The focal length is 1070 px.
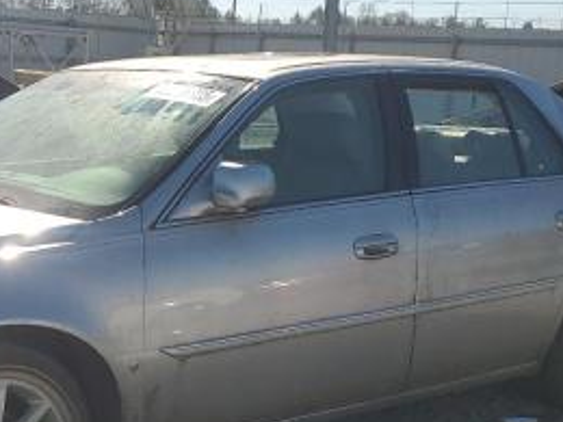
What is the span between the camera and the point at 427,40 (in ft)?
123

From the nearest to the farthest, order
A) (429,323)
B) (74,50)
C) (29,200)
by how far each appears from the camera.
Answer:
(29,200), (429,323), (74,50)

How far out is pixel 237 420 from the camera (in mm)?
3653

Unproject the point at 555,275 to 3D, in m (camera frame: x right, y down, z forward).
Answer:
(1.13, 0.28, 4.69)

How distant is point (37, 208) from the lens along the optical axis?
3.43 metres

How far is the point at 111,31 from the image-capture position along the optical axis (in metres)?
41.2

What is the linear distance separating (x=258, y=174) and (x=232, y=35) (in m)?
39.2

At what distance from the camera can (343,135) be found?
4.14 metres

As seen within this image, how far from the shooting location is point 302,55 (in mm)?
4487

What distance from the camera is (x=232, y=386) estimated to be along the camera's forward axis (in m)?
3.57

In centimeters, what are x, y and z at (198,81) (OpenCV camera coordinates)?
(-31, -48, 403)

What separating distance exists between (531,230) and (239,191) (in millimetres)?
1624

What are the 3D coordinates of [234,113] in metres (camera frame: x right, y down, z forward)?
(-0.16, -0.34, 3.75)

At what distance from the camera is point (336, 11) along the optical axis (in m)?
18.0

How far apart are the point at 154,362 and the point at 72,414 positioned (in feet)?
1.03

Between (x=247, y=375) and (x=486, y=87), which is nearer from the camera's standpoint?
(x=247, y=375)

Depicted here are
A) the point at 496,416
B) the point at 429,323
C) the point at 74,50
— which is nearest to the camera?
the point at 429,323

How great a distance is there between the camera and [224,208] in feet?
11.5

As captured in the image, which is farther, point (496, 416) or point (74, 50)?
point (74, 50)

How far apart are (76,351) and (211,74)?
4.30ft

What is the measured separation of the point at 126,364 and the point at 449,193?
5.28 ft

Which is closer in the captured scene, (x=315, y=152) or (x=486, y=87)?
(x=315, y=152)

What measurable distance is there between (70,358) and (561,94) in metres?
3.32
